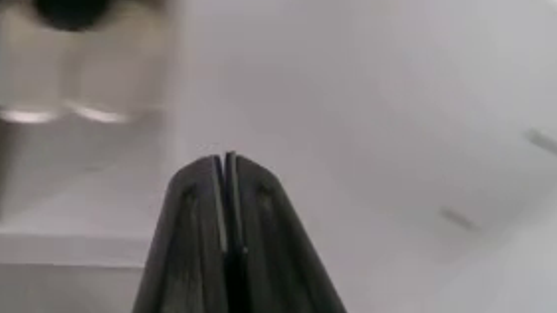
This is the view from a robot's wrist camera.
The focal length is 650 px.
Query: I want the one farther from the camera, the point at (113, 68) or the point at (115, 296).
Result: The more distant is the point at (115, 296).
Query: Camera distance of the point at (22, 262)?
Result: 98.8 centimetres from the camera.
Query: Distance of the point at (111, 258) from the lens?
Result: The camera is 97.0 centimetres from the point at (111, 258).
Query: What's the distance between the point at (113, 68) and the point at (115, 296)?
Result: I get 42.4 centimetres.
